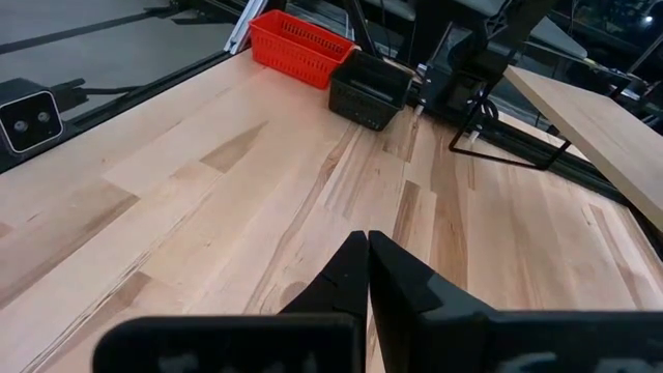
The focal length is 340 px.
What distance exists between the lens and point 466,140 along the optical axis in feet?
1.907

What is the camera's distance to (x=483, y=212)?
1.448ft

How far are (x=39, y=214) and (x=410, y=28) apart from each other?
906mm

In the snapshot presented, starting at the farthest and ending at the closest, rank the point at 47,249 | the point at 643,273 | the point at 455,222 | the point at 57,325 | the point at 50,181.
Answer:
the point at 643,273 > the point at 455,222 > the point at 50,181 > the point at 47,249 > the point at 57,325

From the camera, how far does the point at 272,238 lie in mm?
304

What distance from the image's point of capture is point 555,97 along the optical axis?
40.2 centimetres

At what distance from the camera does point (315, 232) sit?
0.326 metres

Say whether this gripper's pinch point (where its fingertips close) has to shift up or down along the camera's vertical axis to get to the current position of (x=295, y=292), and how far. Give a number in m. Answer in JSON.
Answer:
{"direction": "down", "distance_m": 0.066}

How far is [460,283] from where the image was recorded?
1.111 feet

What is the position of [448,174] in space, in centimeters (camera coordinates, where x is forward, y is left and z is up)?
(48.2, -15.7, 2.0)

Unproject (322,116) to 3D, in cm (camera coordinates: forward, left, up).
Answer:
(48.5, 2.2, 10.3)

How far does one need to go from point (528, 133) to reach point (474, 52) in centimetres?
22.9

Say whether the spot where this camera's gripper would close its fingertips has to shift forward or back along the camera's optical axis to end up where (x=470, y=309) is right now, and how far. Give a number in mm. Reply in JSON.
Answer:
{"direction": "back", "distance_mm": 50}

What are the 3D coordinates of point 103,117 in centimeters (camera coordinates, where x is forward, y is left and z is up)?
(34.0, 23.9, 7.2)

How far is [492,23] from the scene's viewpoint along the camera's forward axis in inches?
19.89

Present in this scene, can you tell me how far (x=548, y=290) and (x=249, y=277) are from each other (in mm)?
326

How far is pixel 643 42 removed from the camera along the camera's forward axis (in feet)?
9.923

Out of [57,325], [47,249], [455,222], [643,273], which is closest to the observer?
[57,325]

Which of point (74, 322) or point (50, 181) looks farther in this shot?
point (50, 181)

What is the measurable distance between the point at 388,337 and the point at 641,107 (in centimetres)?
249.6

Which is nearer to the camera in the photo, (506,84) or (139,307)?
(139,307)

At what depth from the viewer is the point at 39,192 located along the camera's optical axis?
0.860 feet

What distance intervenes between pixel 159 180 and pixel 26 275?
117 mm

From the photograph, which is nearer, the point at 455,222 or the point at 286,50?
the point at 455,222

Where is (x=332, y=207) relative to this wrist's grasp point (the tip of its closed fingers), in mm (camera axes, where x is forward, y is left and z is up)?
(248, 17, -2)

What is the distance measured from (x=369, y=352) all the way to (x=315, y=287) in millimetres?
217

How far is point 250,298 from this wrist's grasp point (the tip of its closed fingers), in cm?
18.0
